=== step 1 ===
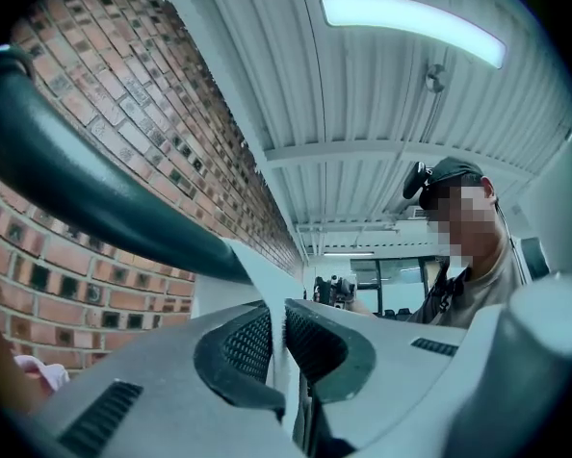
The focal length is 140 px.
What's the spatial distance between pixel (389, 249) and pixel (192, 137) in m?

5.02

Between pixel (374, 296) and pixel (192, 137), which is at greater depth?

pixel (374, 296)

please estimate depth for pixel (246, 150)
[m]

0.94

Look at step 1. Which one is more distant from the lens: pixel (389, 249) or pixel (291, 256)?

pixel (389, 249)

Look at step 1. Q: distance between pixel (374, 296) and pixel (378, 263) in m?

1.02

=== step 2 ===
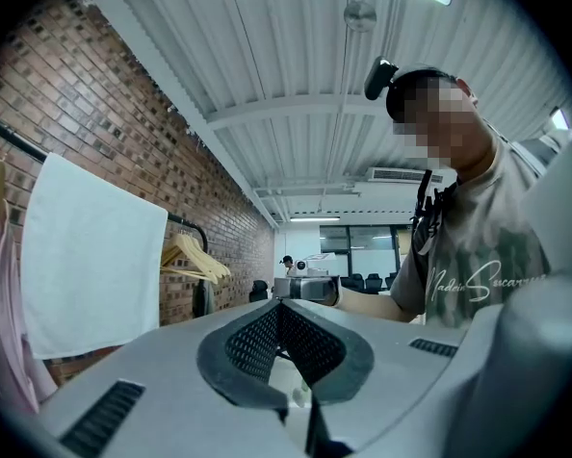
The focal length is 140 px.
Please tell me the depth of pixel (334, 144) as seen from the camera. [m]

1.75

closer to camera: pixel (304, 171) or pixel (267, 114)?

pixel (267, 114)

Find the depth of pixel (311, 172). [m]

2.39

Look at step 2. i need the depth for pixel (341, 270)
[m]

4.11

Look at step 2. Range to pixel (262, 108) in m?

1.15

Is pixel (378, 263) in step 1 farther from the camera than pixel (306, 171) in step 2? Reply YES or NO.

YES

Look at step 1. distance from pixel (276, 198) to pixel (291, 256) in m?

1.16

